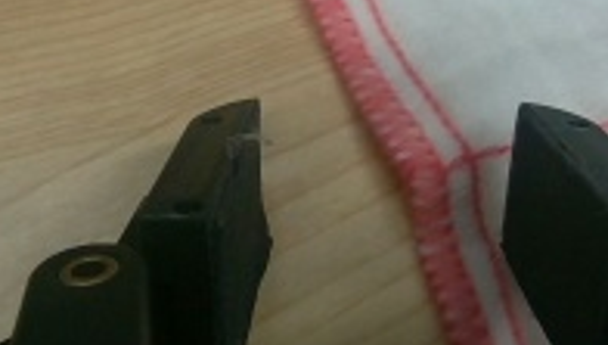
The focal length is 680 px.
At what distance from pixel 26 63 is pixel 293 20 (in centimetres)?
5.0

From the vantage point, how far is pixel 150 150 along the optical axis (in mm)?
117

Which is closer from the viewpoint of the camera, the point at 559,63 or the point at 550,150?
the point at 550,150

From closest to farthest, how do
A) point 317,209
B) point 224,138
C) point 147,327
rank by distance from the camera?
point 147,327 → point 224,138 → point 317,209

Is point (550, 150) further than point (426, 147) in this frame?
No

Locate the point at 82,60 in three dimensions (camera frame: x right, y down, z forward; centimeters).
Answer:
(-4.1, -2.1, 12.4)

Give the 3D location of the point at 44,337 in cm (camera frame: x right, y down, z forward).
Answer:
(-2.3, 1.5, 6.2)

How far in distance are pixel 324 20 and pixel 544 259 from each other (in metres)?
0.066

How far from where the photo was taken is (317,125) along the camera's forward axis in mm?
120

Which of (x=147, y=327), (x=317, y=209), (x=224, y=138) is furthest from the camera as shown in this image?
(x=317, y=209)

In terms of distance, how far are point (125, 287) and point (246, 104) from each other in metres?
0.046

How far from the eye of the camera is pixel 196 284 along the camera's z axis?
0.073 metres

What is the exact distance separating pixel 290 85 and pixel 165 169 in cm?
4.6

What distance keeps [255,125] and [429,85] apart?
0.042 metres

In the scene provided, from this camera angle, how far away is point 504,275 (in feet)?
0.358

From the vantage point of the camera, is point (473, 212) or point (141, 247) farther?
point (473, 212)

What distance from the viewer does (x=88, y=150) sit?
4.58 inches

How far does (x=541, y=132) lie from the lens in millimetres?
86

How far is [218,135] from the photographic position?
0.089 meters

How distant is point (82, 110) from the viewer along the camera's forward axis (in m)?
0.120

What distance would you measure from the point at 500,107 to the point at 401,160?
0.022 meters

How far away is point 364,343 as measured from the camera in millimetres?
104

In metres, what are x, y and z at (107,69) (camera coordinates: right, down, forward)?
(-0.036, -0.019, 0.123)
